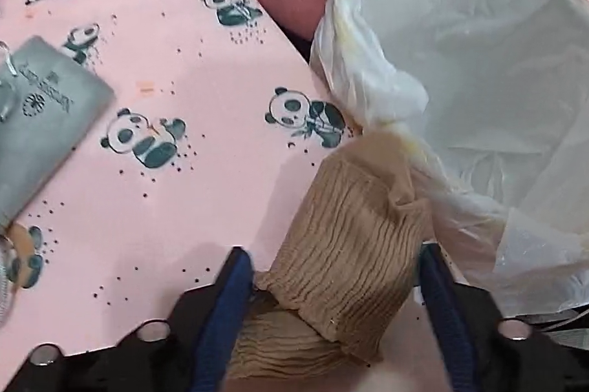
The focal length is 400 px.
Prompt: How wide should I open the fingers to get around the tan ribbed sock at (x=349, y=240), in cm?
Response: Around 4.2 centimeters, I'd say.

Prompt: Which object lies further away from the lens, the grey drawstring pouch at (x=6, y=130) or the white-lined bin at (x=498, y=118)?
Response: the white-lined bin

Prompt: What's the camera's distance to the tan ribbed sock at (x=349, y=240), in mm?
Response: That's 118 millimeters.

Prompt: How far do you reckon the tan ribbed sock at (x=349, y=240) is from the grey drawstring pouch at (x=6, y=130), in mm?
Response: Looks like 152 millimeters.

